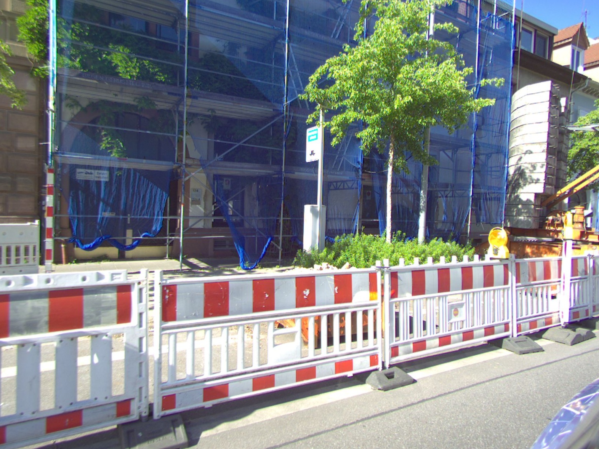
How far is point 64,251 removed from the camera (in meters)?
8.28

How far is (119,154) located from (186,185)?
79.1 inches

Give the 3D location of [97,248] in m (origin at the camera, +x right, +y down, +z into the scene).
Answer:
(-5.04, 0.57, 9.07)

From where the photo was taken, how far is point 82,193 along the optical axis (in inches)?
283

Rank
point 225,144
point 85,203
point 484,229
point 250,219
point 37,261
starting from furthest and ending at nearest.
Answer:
point 484,229
point 250,219
point 225,144
point 85,203
point 37,261

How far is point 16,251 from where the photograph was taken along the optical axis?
7858 millimetres

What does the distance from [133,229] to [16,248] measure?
2577mm

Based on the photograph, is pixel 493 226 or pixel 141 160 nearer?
pixel 141 160

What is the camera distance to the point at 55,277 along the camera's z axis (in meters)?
6.97

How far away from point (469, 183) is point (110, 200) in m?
11.6

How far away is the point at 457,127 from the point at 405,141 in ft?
24.2

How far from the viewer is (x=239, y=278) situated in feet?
26.2

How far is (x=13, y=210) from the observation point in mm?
7798

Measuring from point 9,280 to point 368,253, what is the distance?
6.92 metres

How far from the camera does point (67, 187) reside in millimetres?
8435

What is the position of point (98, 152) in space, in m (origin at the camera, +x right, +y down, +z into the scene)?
(-4.96, -1.71, 8.95)

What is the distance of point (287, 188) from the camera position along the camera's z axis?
36.9ft

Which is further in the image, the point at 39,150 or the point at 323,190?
the point at 323,190

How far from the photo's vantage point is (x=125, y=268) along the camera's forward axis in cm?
811

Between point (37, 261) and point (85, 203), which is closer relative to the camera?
point (37, 261)

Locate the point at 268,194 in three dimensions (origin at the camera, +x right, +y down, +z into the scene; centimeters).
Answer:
(-90, -82, 1088)

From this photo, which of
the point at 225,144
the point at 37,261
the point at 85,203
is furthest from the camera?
the point at 225,144

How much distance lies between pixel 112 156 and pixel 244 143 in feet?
9.77
